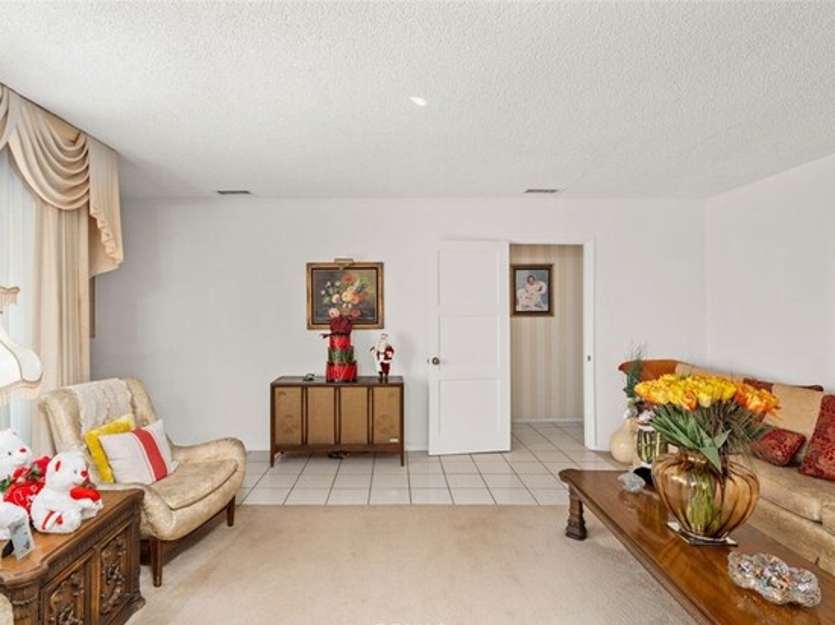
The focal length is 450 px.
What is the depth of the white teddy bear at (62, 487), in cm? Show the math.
Edges: (66, 451), (66, 534)
Actual size ≈ 33.8 cm
Size in pixels = 534 - 451 = 83 px
Depth = focal length × actual size / size in pixels = 450 × 33.8 / 83 = 183.3 cm
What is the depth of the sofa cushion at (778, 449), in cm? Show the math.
Edges: (752, 443), (796, 462)
Actual size ≈ 30.1 cm
Size in pixels = √((796 - 752)² + (462 - 443)²) = 48 px
Depth = focal length × actual size / size in pixels = 450 × 30.1 / 48 = 282.2 cm
